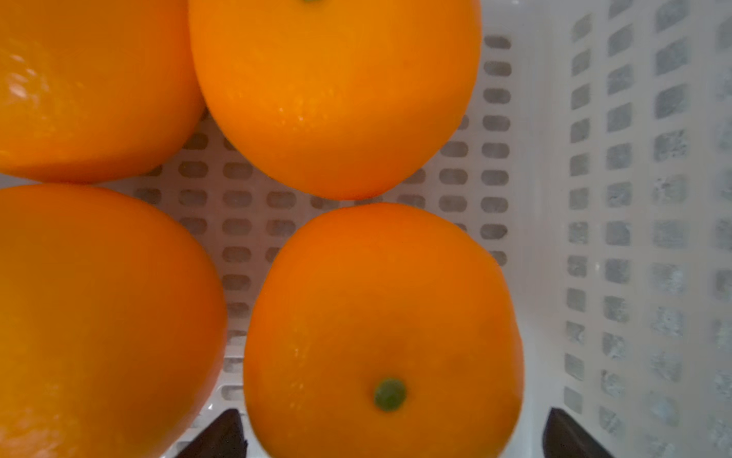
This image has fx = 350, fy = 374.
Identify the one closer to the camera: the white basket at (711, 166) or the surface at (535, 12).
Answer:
the white basket at (711, 166)
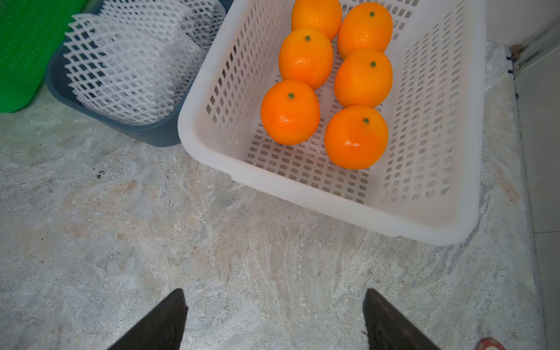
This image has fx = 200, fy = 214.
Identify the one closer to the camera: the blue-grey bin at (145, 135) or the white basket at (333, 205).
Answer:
the white basket
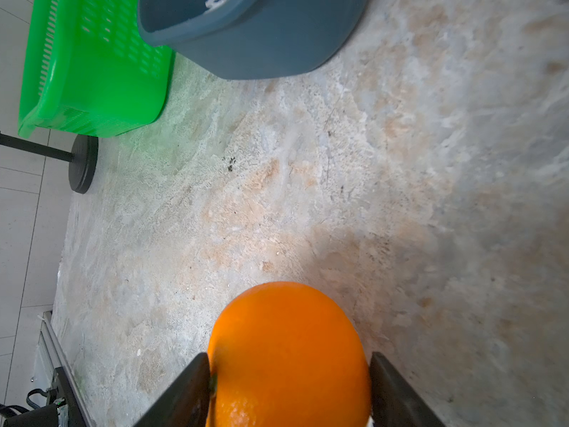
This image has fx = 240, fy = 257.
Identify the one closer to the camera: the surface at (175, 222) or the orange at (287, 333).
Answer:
the orange at (287, 333)
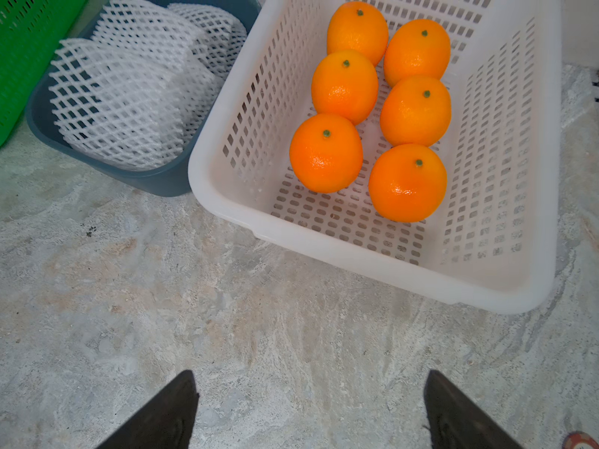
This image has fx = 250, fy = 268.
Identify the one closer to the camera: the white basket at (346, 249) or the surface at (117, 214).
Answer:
the white basket at (346, 249)
